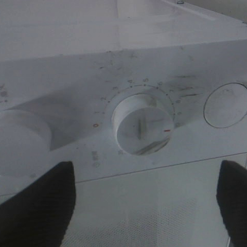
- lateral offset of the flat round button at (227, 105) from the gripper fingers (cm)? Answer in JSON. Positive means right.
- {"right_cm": 6}
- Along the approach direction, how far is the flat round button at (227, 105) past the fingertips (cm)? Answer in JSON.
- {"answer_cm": 7}
